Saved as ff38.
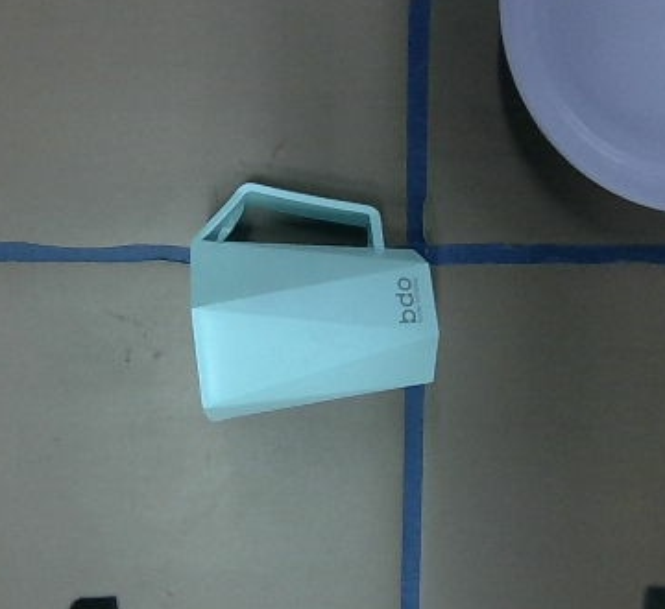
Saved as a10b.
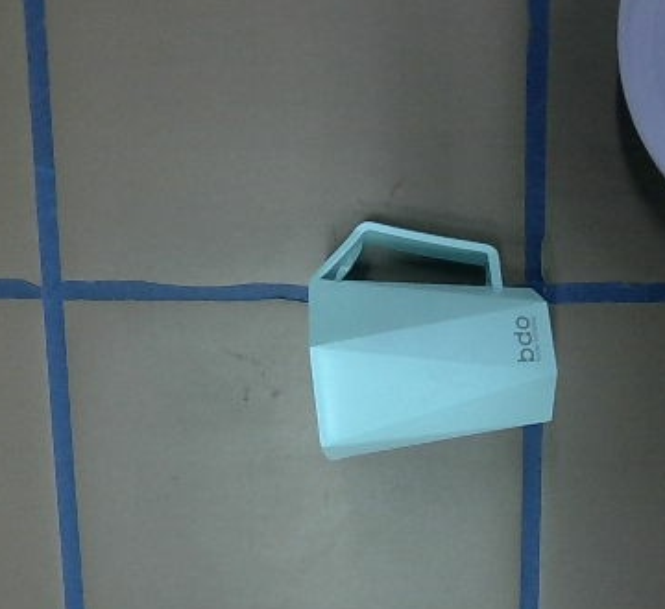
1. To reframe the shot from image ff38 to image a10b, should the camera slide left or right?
left
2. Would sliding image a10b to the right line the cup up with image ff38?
no
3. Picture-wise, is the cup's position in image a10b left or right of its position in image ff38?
right
